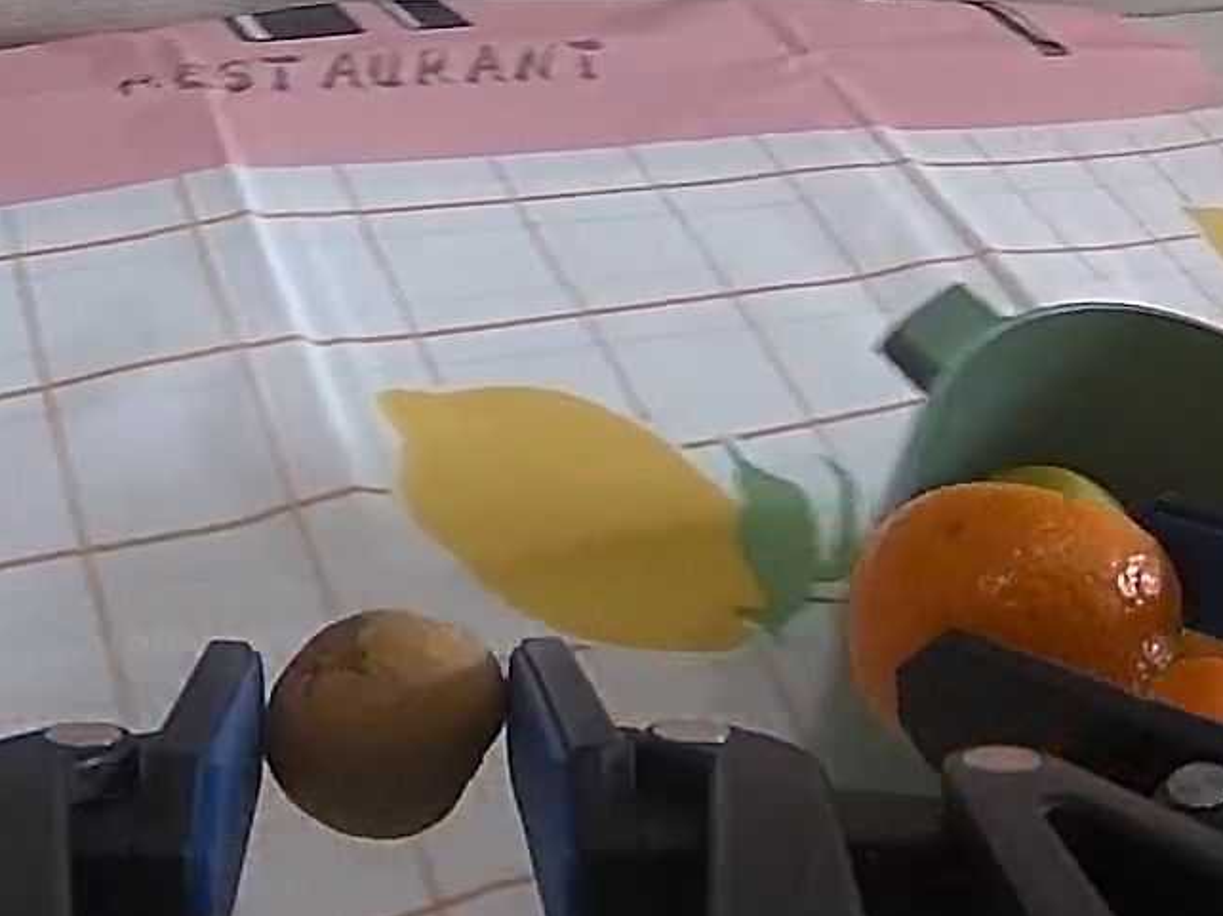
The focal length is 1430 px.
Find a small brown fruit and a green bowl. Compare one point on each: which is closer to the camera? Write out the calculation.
Small brown fruit: pixel (387, 713), depth ≈ 14.0 cm
Green bowl: pixel (1149, 402), depth ≈ 32.7 cm
Compare the depths: 14.0 < 32.7
Closer: small brown fruit
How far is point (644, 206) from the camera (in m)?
0.437
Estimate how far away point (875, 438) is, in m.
0.381
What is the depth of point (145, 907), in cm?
10.0
